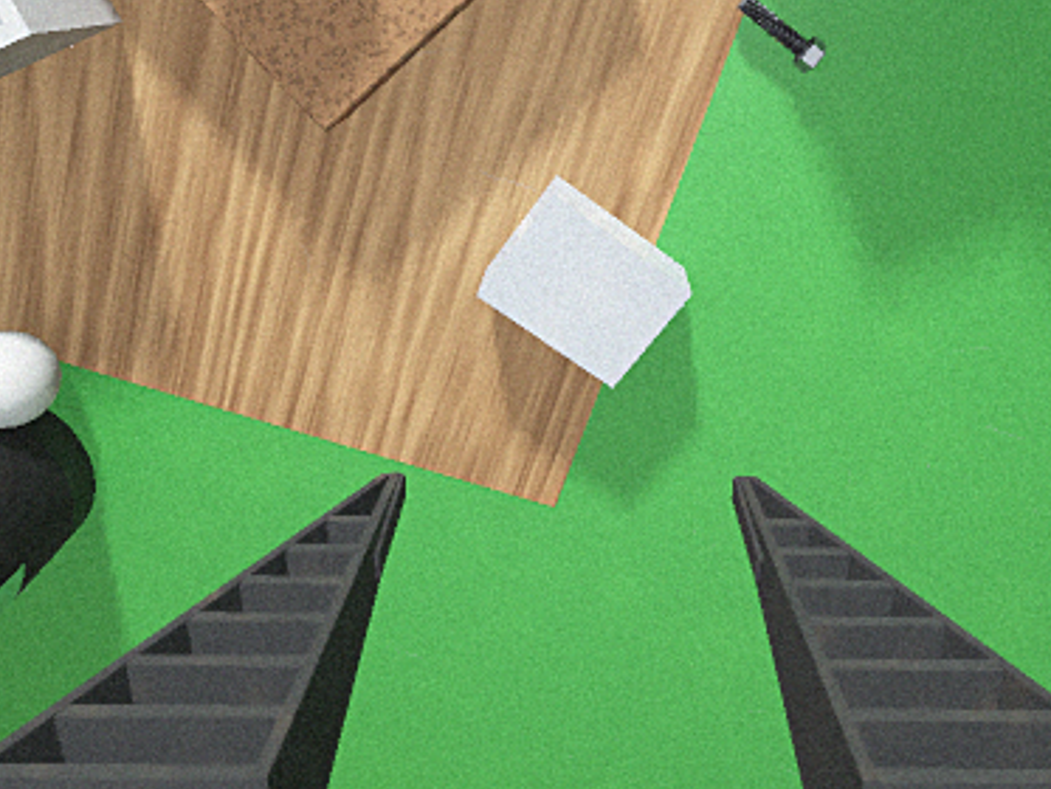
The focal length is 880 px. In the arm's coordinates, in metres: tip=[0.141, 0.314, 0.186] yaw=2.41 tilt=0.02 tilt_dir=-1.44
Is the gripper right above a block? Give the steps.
Block: at (584, 283)
Going straight down, the gripper lands at: (578, 277)
Offset right in the picture ≈ 0.001 m
Offset up in the picture ≈ -0.001 m
Picture right, in the arm's axes = (cos(yaw), sin(yaw)) = (cos(2.41), sin(2.41)) = (-0.744, 0.668)
Picture up, in the arm's axes = (-sin(yaw), cos(yaw)) = (-0.668, -0.744)
Move = offset right × picture right + offset up × picture up = 0.001 × (-0.744, 0.668) + (-0.001) × (-0.668, -0.744) = (0.000, 0.001) m
Target = tip + move = (0.141, 0.314) + (0.000, 0.001) = (0.141, 0.315) m
Length of the move = √(0.000² + 0.001²) = 0.001 m
Lined up (within 0.02 m)? 0.001 < 0.02, so yes
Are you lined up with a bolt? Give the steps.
Bolt: at (784, 35)
Going straight down, the gripper lands at: (578, 277)
Offset right in the picture ≈ 0.061 m
Offset up in the picture ≈ 0.072 m
Picture right, in the arm's axes = (cos(yaw), sin(yaw)) = (cos(2.41), sin(2.41)) = (-0.744, 0.668)
Picture up, in the arm's axes = (-sin(yaw), cos(yaw)) = (-0.668, -0.744)
Move = offset right × picture right + offset up × picture up = 0.061 × (-0.744, 0.668) + 0.072 × (-0.668, -0.744) = (-0.093, -0.013) m
Target = tip + move = (0.141, 0.314) + (-0.093, -0.013) = (0.048, 0.301) m
Length of the move = √((-0.093)² + (-0.013)²) = 0.094 m
Lined up (within 0.02 m)? 0.094 ≥ 0.02, so no
